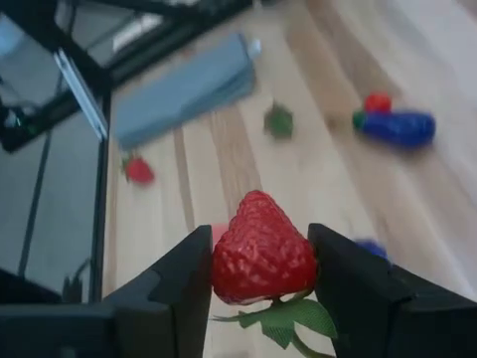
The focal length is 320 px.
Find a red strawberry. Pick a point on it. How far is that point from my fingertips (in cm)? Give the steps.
Where the fingertips would meet: pixel (261, 236), depth ≈ 10.9 cm
Red strawberry: pixel (264, 262), depth ≈ 9.0 cm
Ahead = object depth - fingertip depth = 9.0 - 10.9 = -1.9 cm
Right of the fingertips ≈ -0.1 cm
Down from the fingertips ≈ 0.4 cm
Straight-line distance = √(ahead² + right² + down²) = √((-1.9)² + (-0.1)² + 0.4²) = 1.9 cm
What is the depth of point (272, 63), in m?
0.440
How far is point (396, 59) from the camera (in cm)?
35.3
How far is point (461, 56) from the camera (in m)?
0.320
